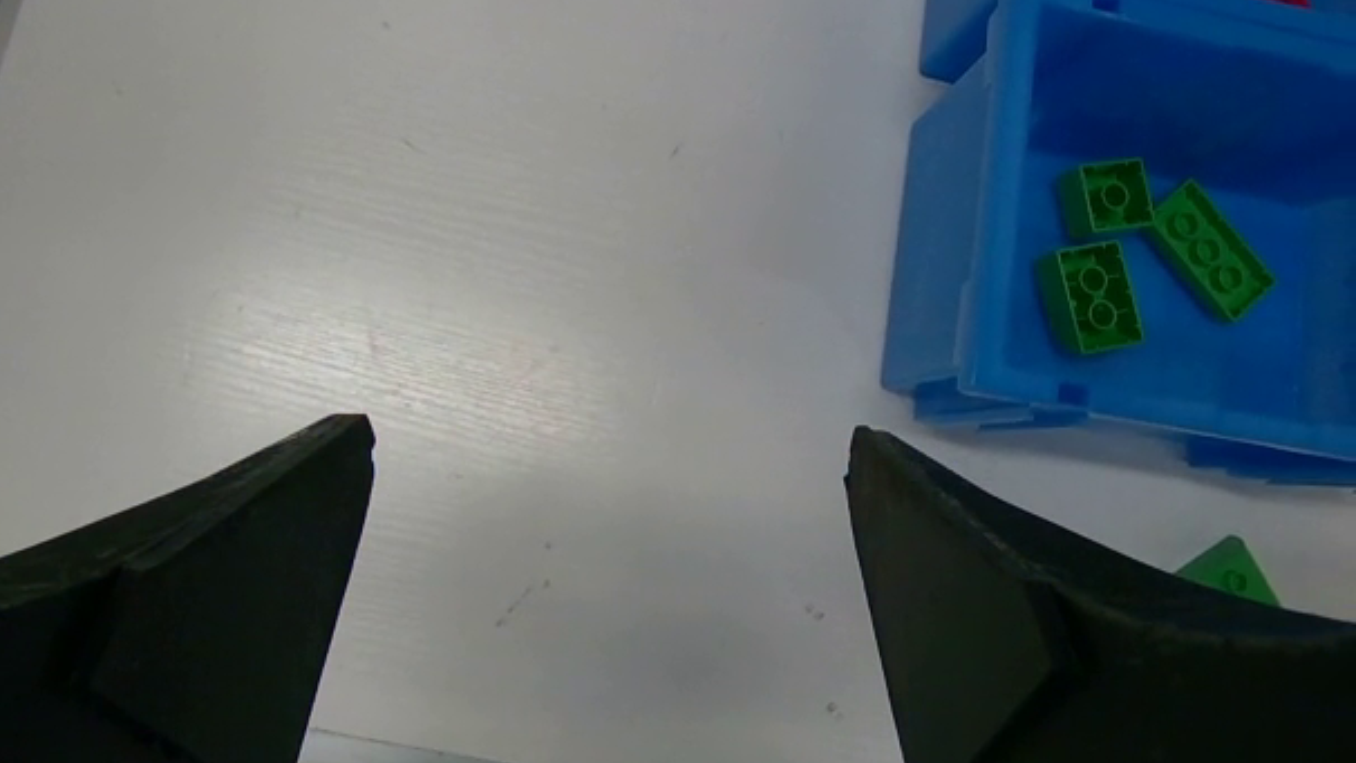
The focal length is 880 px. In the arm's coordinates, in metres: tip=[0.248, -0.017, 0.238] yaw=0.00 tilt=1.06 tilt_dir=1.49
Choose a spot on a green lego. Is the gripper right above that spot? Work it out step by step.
Green lego: pixel (1104, 200)
Going straight down, the gripper lands at: (552, 474)
Error right in the image ≈ 0.243 m
Error up in the image ≈ 0.124 m
Image right, in the arm's axes = (cos(yaw), sin(yaw)) = (cos(0.00), sin(0.00)) = (1.000, 0.000)
Image up, in the arm's axes = (-sin(yaw), cos(yaw)) = (0.000, 1.000)
Move = error right × image right + error up × image up = 0.243 × (1.000, 0.000) + 0.124 × (0.000, 1.000) = (0.243, 0.124) m
Target = tip + move = (0.248, -0.017) + (0.243, 0.124) = (0.491, 0.107) m
Length of the move = √(0.243² + 0.124²) = 0.273 m
Lined up (within 0.02 m)? 0.273 ≥ 0.02, so no
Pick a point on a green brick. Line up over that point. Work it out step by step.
Green brick: pixel (1193, 236)
Going straight down, the gripper lands at: (552, 474)
Error right in the image ≈ 0.294 m
Error up in the image ≈ 0.112 m
Image right, in the arm's axes = (cos(yaw), sin(yaw)) = (cos(0.00), sin(0.00)) = (1.000, 0.000)
Image up, in the arm's axes = (-sin(yaw), cos(yaw)) = (0.000, 1.000)
Move = error right × image right + error up × image up = 0.294 × (1.000, 0.000) + 0.112 × (0.000, 1.000) = (0.294, 0.112) m
Target = tip + move = (0.248, -0.017) + (0.294, 0.112) = (0.542, 0.095) m
Length of the move = √(0.294² + 0.112²) = 0.315 m
Lined up before the move (within 0.02 m)? 0.315 ≥ 0.02, so no
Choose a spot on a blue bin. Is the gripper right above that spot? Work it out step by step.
Blue bin: pixel (1234, 106)
Going straight down, the gripper lands at: (552, 474)
Error right in the image ≈ 0.267 m
Error up in the image ≈ 0.148 m
Image right, in the arm's axes = (cos(yaw), sin(yaw)) = (cos(0.00), sin(0.00)) = (1.000, 0.000)
Image up, in the arm's axes = (-sin(yaw), cos(yaw)) = (0.000, 1.000)
Move = error right × image right + error up × image up = 0.267 × (1.000, 0.000) + 0.148 × (0.000, 1.000) = (0.267, 0.148) m
Target = tip + move = (0.248, -0.017) + (0.267, 0.148) = (0.515, 0.131) m
Length of the move = √(0.267² + 0.148²) = 0.305 m
Lined up (within 0.02 m)? 0.305 ≥ 0.02, so no
